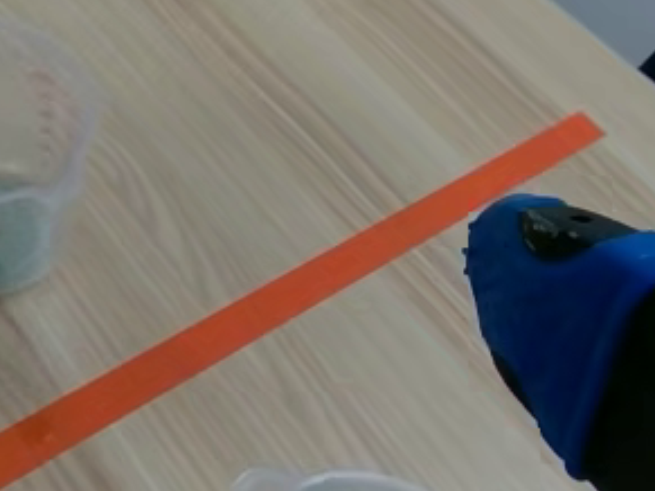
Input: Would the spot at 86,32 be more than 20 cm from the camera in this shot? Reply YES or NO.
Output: YES
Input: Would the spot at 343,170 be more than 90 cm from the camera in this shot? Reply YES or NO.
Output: NO
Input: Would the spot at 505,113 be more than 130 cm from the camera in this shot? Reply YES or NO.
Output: NO
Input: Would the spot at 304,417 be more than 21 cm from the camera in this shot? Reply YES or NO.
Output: YES
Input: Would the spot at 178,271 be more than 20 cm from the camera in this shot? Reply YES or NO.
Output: YES
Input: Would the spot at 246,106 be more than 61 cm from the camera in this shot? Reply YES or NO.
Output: NO
